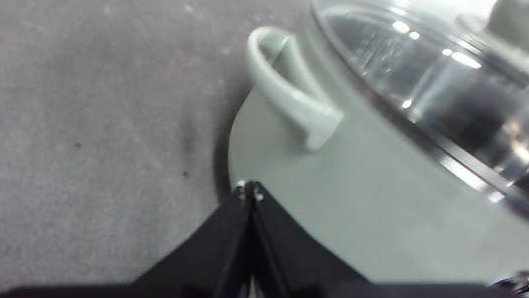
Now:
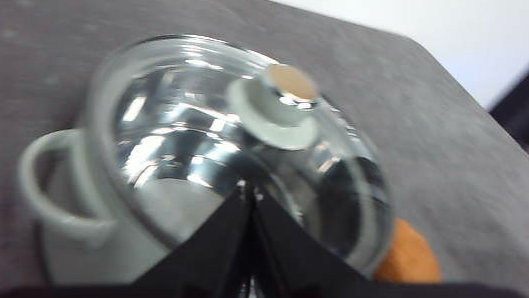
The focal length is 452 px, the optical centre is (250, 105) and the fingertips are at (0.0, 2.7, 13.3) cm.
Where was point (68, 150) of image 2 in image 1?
[284, 50]
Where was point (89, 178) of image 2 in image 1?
[311, 70]
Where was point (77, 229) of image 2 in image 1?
[304, 109]
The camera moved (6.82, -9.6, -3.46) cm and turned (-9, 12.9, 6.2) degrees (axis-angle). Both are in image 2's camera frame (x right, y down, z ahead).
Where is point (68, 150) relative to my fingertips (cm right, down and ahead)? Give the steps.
In image 1: (284, 50)
Lens distortion: small
With the camera's turn undone = (284, 50) rotated by (9, -12.9, -6.2) degrees = (171, -23)
Parallax in y = -23 - 150 = -173 px
Pixels from centre = -23 - 105 = -128 px
Depth = (focal length * move down - pixels from centre * move ahead) / parallax = (452 * (-9.6) - (-128) * (-3.46)) / (-173) = (-4339.2 - 442.88) / (-173) = -4782.08 / (-173) = 27.6 cm
Right of the camera = (x - centre x) * depth / focal length = (68 - 250) * 27.6 / 452 = -11.1 cm
Down from the camera = (y - centre y) * depth / focal length = (150 - 105) * 27.6 / 452 = 2.7 cm
Offset = (right, down, depth) - fingertips = (-11.1, 2.7, 27.6) - (0.0, 2.7, 13.3) = (-11.1, 0.0, 14.3) cm
Between the fingers? no
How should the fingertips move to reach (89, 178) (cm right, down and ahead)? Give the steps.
In image 1: (311, 70)
Lens distortion: small
With the camera's turn undone = (311, 70) rotated by (9, -12.9, -6.2) degrees = (201, -4)
Parallax in y = -4 - 178 = -182 px
Pixels from centre = -4 - 105 = -109 px
Depth = (focal length * move down - pixels from centre * move ahead) / parallax = (452 * (-9.6) - (-109) * (-3.46)) / (-182) = (-4339.2 - 377.14) / (-182) = -4716.34 / (-182) = 25.9 cm
Right of the camera = (x - centre x) * depth / focal length = (89 - 250) * 25.9 / 452 = -9.2 cm
Down from the camera = (y - centre y) * depth / focal length = (178 - 105) * 25.9 / 452 = 4.2 cm
Offset = (right, down, depth) - fingertips = (-9.2, 4.2, 25.9) - (0.0, 2.7, 13.3) = (-9.2, 1.5, 12.6) cm
Between the fingers? no
